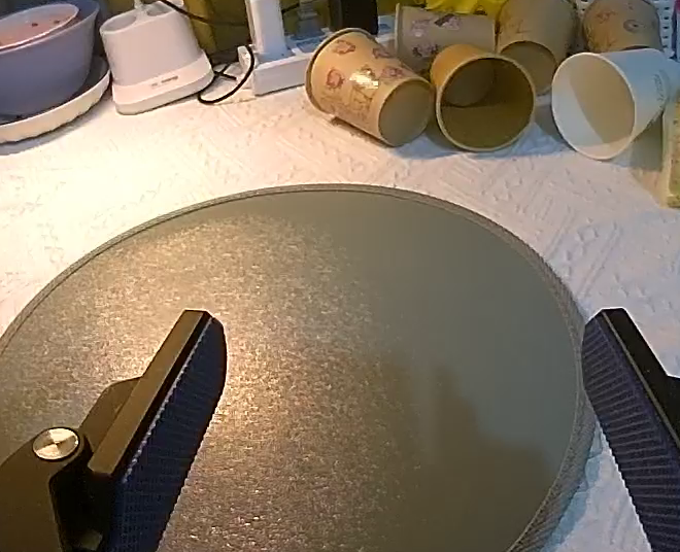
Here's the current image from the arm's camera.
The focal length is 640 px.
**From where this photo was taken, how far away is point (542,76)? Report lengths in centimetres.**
The estimated depth of point (542,76) from the camera is 46.7 centimetres.

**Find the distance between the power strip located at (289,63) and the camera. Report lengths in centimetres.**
Seen from the camera, the power strip located at (289,63) lies at a depth of 54.7 centimetres.

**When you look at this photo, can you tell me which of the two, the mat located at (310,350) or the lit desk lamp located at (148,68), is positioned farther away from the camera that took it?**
Of the mat located at (310,350) and the lit desk lamp located at (148,68), the more distant from the viewpoint is the lit desk lamp.

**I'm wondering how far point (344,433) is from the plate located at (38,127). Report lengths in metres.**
The straight-line distance between the plate located at (38,127) and point (344,433) is 0.432 metres.

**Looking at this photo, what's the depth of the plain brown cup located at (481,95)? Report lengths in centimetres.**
Seen from the camera, the plain brown cup located at (481,95) lies at a depth of 43.7 centimetres.

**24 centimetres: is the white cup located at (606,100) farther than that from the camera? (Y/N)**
Y.

